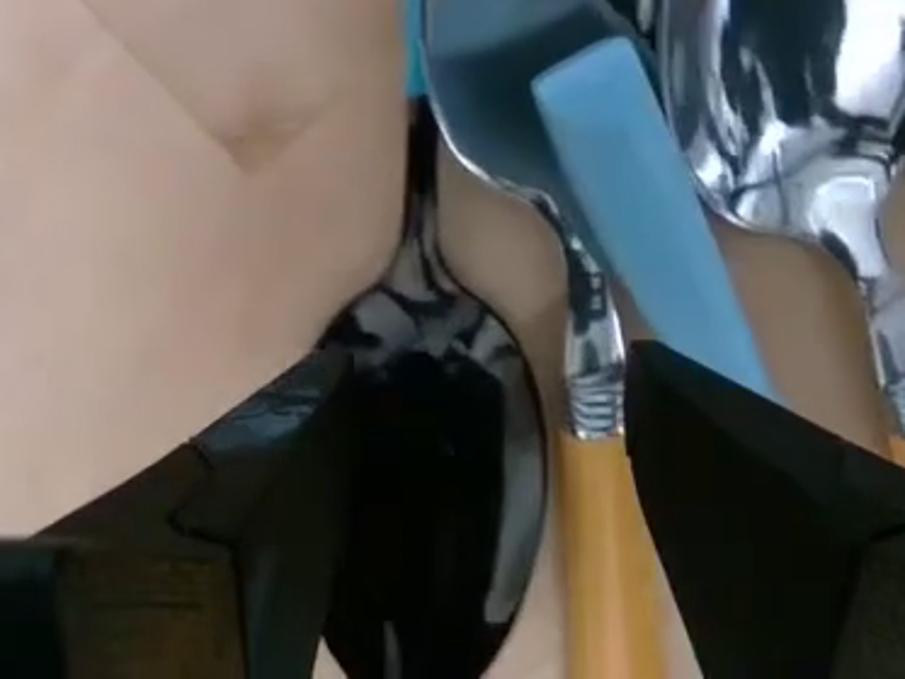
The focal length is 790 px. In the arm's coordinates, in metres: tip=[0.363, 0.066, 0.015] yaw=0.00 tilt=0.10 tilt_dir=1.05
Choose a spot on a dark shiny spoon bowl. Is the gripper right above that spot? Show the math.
Dark shiny spoon bowl: pixel (442, 537)
Where the gripper would land: (475, 365)
Offset right in the image ≈ -0.005 m
Offset up in the image ≈ -0.026 m
Image right, in the arm's axes = (cos(yaw), sin(yaw)) = (cos(0.00), sin(0.00)) = (1.000, 0.000)
Image up, in the arm's axes = (-sin(yaw), cos(yaw)) = (0.000, 1.000)
Move = offset right × image right + offset up × image up = -0.005 × (1.000, 0.000) + (-0.026) × (0.000, 1.000) = (-0.005, -0.026) m
Goal = tip + move = (0.363, 0.066) + (-0.005, -0.026) = (0.358, 0.040) m
Length of the move = √((-0.005)² + (-0.026)²) = 0.026 m
Lined up (within 0.02 m)? 0.026 ≥ 0.02, so no
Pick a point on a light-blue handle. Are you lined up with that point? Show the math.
Light-blue handle: pixel (610, 134)
Where the gripper would land: (475, 365)
Offset right in the image ≈ 0.018 m
Offset up in the image ≈ 0.034 m
Image right, in the arm's axes = (cos(yaw), sin(yaw)) = (cos(0.00), sin(0.00)) = (1.000, 0.000)
Image up, in the arm's axes = (-sin(yaw), cos(yaw)) = (0.000, 1.000)
Move = offset right × image right + offset up × image up = 0.018 × (1.000, 0.000) + 0.034 × (0.000, 1.000) = (0.018, 0.034) m
Goal = tip + move = (0.363, 0.066) + (0.018, 0.034) = (0.381, 0.100) m
Length of the move = √(0.018² + 0.034²) = 0.038 m
Lined up (within 0.02 m)? 0.038 ≥ 0.02, so no
